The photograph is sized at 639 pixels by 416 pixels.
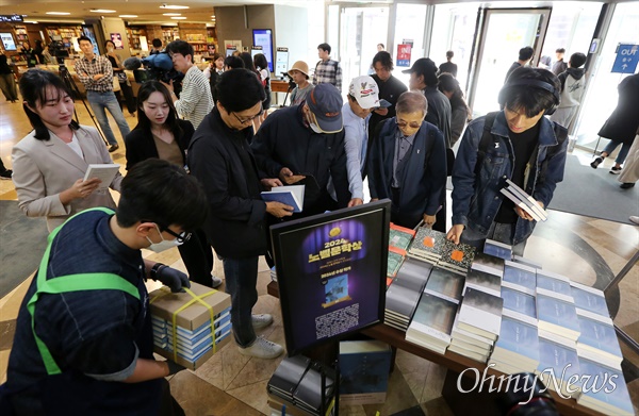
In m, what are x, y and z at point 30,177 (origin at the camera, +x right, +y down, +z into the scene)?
(-1.41, -0.15, 1.66)

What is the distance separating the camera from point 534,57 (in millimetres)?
7012

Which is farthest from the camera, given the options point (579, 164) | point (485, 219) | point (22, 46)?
point (22, 46)

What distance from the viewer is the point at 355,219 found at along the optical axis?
43.7 inches

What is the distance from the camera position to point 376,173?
93.0 inches

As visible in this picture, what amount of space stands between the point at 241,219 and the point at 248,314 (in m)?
0.73

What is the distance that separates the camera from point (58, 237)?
1012 mm

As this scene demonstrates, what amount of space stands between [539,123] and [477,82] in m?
7.06

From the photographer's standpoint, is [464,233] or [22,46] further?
[22,46]

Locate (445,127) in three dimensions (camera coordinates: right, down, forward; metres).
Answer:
(1.22, -0.78, 3.29)

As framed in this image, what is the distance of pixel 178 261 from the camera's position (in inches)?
122

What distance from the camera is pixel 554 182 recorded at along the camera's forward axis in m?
1.95

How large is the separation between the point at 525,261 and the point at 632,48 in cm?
576

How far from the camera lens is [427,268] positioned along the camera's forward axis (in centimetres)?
163

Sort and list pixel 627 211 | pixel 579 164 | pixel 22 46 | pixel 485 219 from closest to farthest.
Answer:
pixel 485 219 → pixel 627 211 → pixel 579 164 → pixel 22 46

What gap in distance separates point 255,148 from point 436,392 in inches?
71.0

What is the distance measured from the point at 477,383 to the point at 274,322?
148cm

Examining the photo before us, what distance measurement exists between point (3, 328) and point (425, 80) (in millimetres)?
3955

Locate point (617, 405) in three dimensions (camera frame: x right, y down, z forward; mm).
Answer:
(973, 648, 1113)

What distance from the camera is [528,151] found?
75.1 inches

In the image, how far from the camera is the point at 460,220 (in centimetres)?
193

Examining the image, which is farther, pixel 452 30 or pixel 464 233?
pixel 452 30

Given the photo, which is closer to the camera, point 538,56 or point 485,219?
point 485,219
